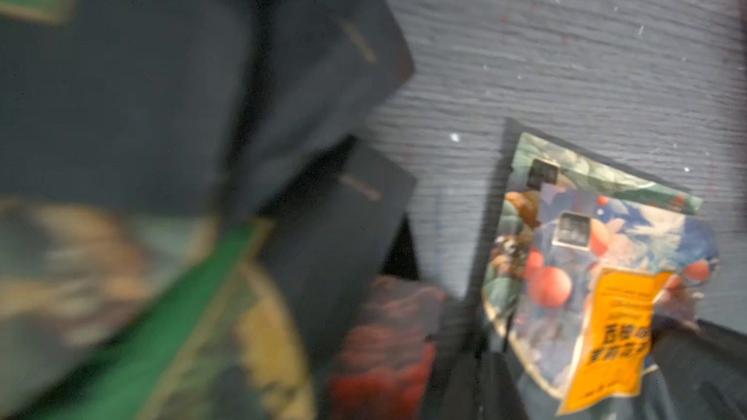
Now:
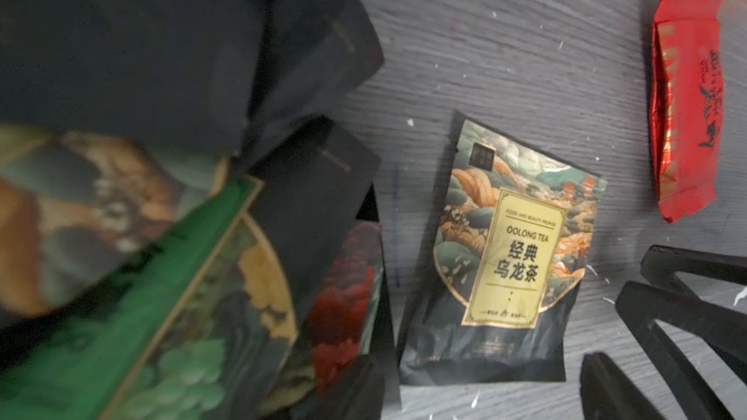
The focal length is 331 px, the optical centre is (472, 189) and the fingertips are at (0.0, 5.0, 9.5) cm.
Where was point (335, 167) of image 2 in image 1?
[359, 196]
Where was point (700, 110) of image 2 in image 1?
out of view
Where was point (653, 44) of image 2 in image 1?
out of view
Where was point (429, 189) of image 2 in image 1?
[477, 215]
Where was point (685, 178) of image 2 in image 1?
out of view
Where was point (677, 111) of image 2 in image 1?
out of view
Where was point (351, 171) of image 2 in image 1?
[379, 199]
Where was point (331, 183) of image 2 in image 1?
[354, 215]
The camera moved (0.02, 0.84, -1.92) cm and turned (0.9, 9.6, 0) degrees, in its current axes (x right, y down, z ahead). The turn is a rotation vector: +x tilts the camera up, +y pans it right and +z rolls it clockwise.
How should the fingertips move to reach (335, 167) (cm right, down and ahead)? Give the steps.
Same point in image 1: (359, 196)
Lens distortion: small
With the camera's turn undone = (359, 196) rotated by (-0.9, -9.6, 0) degrees = (293, 202)
Shift in x = 293 - 335 = -42 px
Pixels from centre = 293 - 472 = -179 px
Depth = (focal length * move right - pixels from centre * move ahead) / shift = (331 * 0.02 - (-179) * (-1.92)) / (-42) = (6.62 - 343.68) / (-42) = -337.06 / (-42) = 8.0 cm
Right of the camera = (x - centre x) * depth / focal length = (335 - 472) * 8.0 / 331 = -3.3 cm
Down from the camera = (y - centre y) * depth / focal length = (167 - 189) * 8.0 / 331 = -0.5 cm
Offset = (right, down, depth) - fingertips = (-3.3, -0.5, 8.0) - (0.0, 5.0, 9.5) = (-3.3, -5.5, -1.5) cm
Would closing now pinch that exact spot? no
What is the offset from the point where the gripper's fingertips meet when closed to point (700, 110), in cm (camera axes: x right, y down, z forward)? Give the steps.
Same point in image 1: out of view, so can't triangulate
Estimated depth: about 17.1 cm
Right of the camera: about 11.8 cm
Down from the camera: about -3.8 cm
Offset = (right, down, depth) - fingertips = (11.8, -3.8, 17.1) - (0.0, 5.0, 9.5) = (11.8, -8.8, 7.6) cm
Would closing now pinch that exact spot? no
